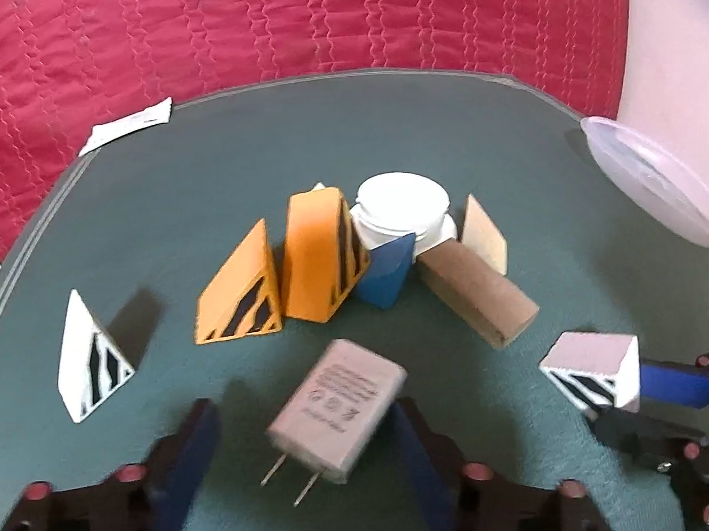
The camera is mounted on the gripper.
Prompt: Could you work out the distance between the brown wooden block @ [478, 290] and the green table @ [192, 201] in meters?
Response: about 0.204 m

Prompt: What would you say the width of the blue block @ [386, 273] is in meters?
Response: about 0.018 m

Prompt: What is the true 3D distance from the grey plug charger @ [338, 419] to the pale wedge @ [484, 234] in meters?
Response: about 0.122 m

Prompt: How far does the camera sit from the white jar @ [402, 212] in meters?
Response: about 0.165 m

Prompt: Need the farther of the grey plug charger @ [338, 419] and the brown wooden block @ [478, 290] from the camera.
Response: the brown wooden block

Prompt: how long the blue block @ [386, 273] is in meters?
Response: about 0.034 m

